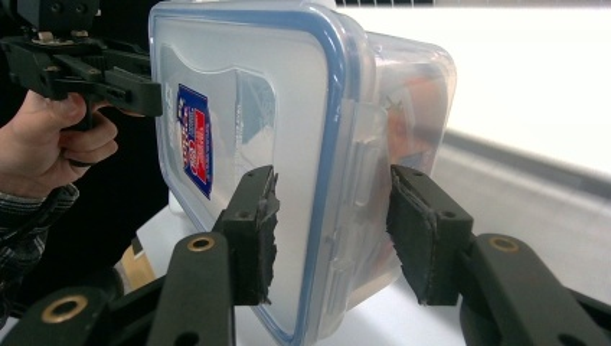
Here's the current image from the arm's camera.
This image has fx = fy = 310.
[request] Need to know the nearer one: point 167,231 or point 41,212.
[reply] point 41,212
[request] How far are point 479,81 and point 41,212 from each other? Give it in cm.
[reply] 57.8
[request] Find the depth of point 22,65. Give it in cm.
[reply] 21.6
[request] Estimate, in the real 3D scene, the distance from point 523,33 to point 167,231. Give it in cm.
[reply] 61.0
